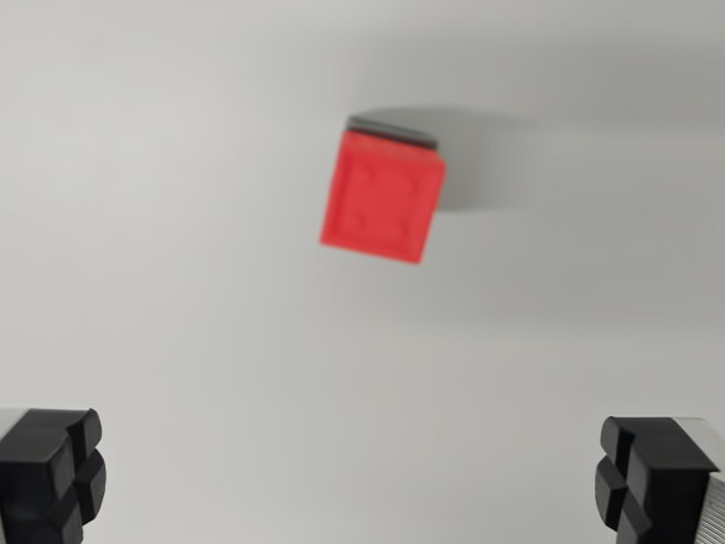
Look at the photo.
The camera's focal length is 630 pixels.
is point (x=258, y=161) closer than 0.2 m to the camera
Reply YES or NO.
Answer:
NO
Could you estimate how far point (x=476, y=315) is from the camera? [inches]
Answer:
17.6
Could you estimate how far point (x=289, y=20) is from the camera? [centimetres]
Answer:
38.9
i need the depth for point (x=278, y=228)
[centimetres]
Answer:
42.6
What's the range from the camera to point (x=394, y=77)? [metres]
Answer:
0.399
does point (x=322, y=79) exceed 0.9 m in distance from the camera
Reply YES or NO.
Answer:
NO
